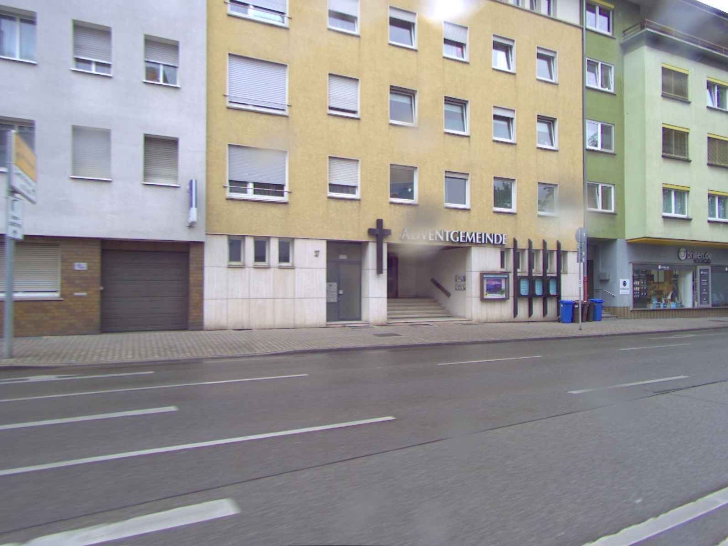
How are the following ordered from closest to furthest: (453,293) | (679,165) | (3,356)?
(3,356) → (453,293) → (679,165)

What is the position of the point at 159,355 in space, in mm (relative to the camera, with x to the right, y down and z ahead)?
(-4672, 1805, 9983)

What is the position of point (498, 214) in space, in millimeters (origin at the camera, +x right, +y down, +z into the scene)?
(5701, -2404, 19494)

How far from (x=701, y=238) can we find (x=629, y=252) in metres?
4.42

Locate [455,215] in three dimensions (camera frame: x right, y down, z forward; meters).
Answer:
(3.70, -2.25, 18.49)

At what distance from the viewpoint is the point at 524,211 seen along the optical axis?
20.1m

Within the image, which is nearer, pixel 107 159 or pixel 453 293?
pixel 107 159

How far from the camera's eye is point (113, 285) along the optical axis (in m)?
13.3

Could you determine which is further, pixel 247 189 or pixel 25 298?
pixel 247 189

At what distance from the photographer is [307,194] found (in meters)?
15.7

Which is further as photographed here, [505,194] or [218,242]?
[505,194]

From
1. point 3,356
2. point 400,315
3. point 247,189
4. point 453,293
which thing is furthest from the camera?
point 453,293

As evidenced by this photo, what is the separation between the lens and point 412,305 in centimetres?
1999

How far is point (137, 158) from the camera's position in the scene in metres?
13.1

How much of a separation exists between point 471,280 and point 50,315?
14902 mm

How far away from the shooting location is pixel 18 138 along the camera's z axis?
9.60 meters

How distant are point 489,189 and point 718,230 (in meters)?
14.6

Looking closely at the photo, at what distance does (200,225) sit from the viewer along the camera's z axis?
13887 millimetres

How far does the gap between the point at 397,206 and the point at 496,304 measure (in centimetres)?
605

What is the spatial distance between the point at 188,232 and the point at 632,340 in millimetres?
13401

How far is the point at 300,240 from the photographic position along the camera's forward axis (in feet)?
51.0

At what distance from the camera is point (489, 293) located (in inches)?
755

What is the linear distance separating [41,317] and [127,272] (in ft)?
8.35
